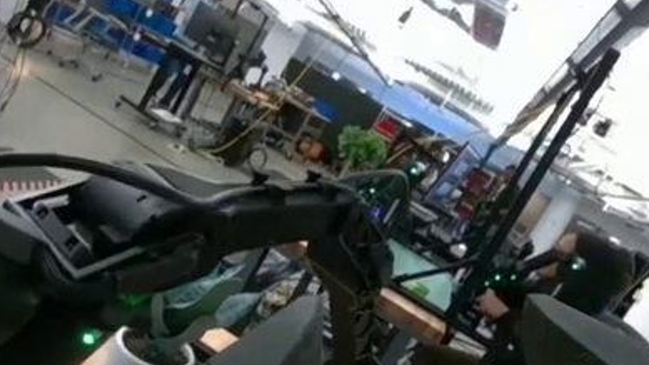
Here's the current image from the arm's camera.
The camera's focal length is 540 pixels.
Question: Who's farther from the camera here, the spot at pixel [561, 349] or the spot at pixel [271, 130]?
Answer: The spot at pixel [271, 130].

Question: Is the spot at pixel [441, 294] nearer to the camera than the spot at pixel [221, 137], or the other way round?
Answer: The spot at pixel [441, 294].

Question: Please report the distance between the lens and the spot at pixel [427, 104].
Answer: 5.25 meters.

Question: How far apart, point to point, are the spot at pixel [67, 95] and the spot at pixel [271, 130]?
Answer: 1.84 meters.

Question: What's the z-distance of the spot at pixel [67, 95] from the camera?
Answer: 5.20 meters.

Question: Tell me how far it is between the spot at pixel [221, 137] and the spot at pixel [561, 349].
Answer: 5.70 meters.

Question: I'd like the distance from the camera to the spot at pixel [242, 75].
Answer: 5.56 meters.

